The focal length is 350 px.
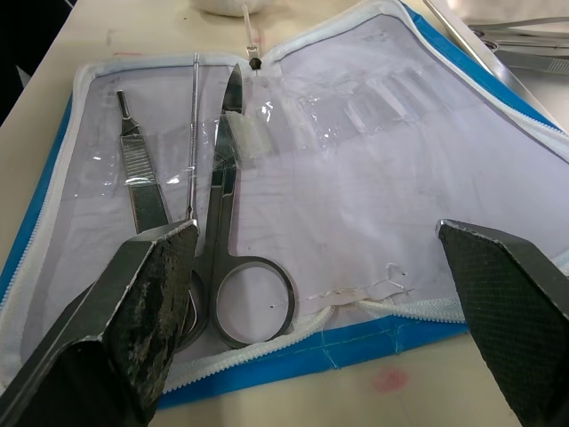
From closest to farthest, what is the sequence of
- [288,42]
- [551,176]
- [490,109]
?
[551,176] → [490,109] → [288,42]

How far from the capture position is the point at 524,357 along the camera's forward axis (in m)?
0.066

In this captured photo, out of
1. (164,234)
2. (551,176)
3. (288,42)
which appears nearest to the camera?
(164,234)

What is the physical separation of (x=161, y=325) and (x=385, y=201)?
0.246 feet

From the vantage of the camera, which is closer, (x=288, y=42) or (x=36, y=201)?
(x=36, y=201)

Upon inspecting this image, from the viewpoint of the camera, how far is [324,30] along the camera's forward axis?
0.178 meters

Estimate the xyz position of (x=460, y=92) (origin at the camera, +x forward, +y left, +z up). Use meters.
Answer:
(0.139, -0.071, 0.047)

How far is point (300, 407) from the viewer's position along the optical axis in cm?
7.7

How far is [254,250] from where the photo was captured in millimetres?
106

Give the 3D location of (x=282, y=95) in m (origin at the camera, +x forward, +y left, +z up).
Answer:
(0.150, 0.000, 0.049)

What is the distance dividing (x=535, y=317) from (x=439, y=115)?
0.291 ft

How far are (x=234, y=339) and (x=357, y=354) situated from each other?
31mm

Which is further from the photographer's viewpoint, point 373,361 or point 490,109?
point 490,109

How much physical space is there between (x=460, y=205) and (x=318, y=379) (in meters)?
0.068

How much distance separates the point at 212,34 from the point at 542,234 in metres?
0.192

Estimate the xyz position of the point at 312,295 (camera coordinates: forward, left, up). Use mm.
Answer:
(96, -8, -24)

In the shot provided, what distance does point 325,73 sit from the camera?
0.161 meters

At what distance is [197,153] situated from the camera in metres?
0.128

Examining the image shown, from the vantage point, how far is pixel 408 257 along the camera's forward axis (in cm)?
9.9

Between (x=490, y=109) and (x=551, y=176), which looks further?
(x=490, y=109)

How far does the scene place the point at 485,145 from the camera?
119 millimetres

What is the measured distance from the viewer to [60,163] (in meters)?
0.123
